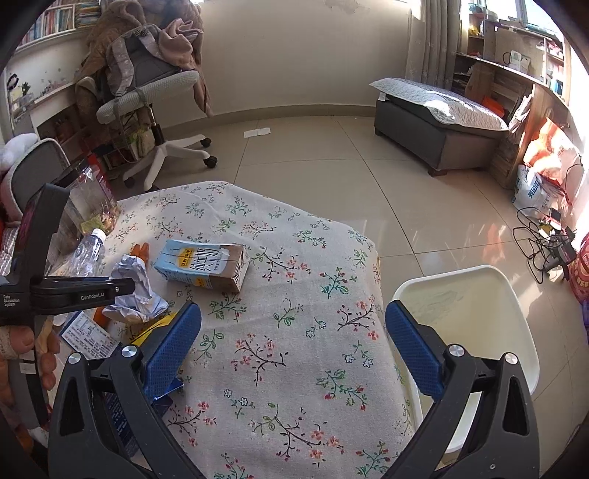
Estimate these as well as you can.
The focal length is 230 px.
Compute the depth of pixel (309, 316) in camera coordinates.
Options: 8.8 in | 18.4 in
8.8 in
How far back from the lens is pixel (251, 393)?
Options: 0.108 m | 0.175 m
0.175 m
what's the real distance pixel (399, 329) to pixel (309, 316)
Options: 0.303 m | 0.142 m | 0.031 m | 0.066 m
0.142 m
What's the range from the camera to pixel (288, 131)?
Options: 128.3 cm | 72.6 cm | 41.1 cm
128.3 cm
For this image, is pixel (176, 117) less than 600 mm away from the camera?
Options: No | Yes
No
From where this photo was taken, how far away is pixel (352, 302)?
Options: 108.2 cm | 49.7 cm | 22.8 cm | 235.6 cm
22.8 cm
